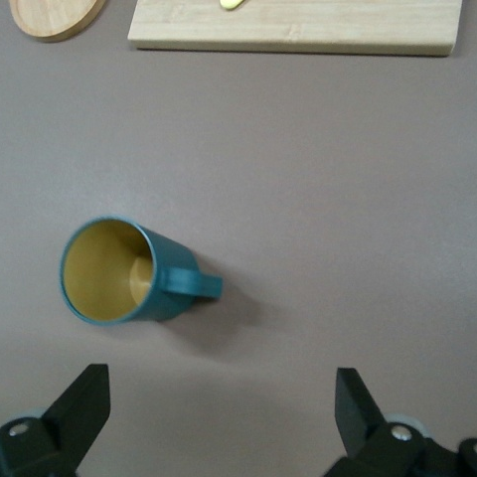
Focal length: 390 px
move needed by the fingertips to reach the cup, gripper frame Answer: left 105 millimeters, up 17 millimeters and forward 196 millimeters
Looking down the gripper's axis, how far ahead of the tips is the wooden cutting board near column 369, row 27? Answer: roughly 209 millimeters
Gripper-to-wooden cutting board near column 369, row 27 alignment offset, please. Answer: right 122 millimeters and up 243 millimeters
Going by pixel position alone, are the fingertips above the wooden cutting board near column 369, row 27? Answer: no
